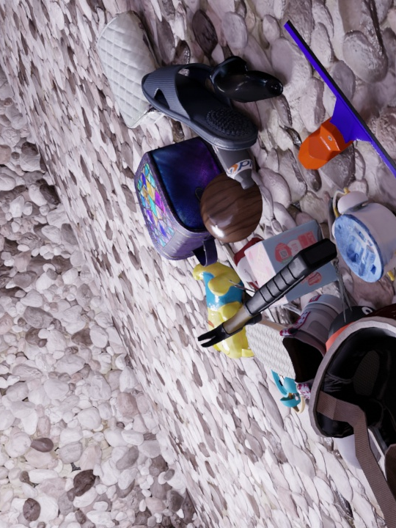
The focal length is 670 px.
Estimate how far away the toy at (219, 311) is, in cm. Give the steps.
Edges: (213, 263), (240, 358)
Physical span parallel to the image plane ~ 19.7 cm
Span in the image = sqrt((240 - 213)**2 + (358 - 263)**2) = 99 px
Distance from the camera = focal length * physical span / span in the image = 670 * 19.7 / 99 = 133.3 cm
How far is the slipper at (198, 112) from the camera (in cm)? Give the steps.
Edges: (145, 75), (254, 143)
Physical span parallel to the image plane ~ 20.0 cm
Span in the image = sqrt((254 - 145)**2 + (143 - 75)**2) = 128 px
Distance from the camera = focal length * physical span / span in the image = 670 * 20.0 / 128 = 104.7 cm
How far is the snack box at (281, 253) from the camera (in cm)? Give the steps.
Edges: (237, 272), (324, 238)
Physical span parallel to the image plane ~ 13.5 cm
Span in the image = sqrt((324 - 237)**2 + (272 - 238)**2) = 93 px
Distance from the camera = focal length * physical span / span in the image = 670 * 13.5 / 93 = 97.3 cm
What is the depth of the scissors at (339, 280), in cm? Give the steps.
Edges: (337, 190), (344, 321)
Physical span parallel to the image plane ~ 17.3 cm
Span in the image = sqrt((344 - 337)**2 + (321 - 190)**2) = 131 px
Distance from the camera = focal length * physical span / span in the image = 670 * 17.3 / 131 = 88.5 cm
